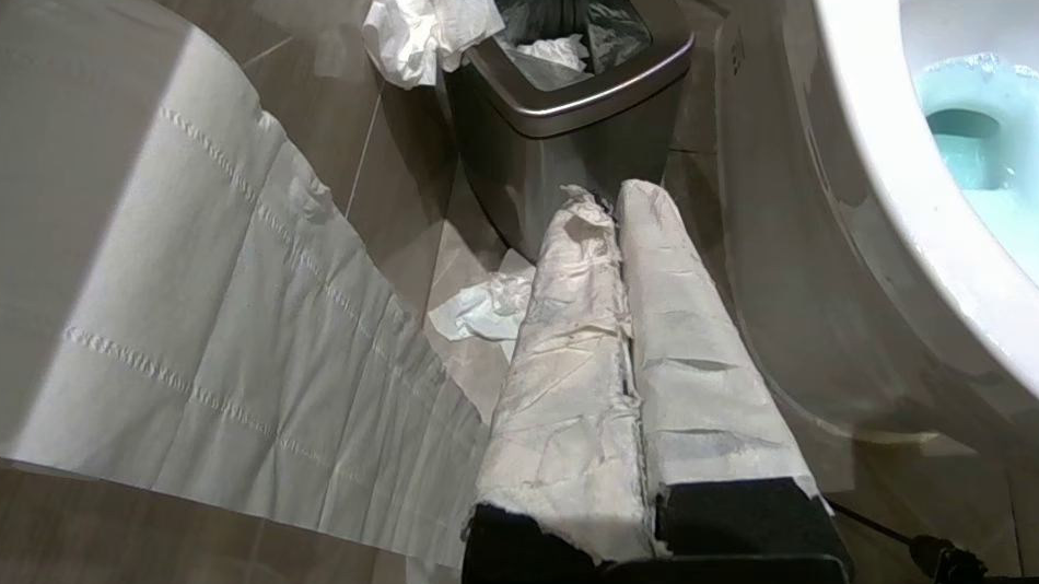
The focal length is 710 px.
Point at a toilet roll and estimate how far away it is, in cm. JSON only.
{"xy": [128, 323], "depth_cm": 15.0}
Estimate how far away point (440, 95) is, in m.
0.647
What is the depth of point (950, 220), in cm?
36.0
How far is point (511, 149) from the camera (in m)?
0.590
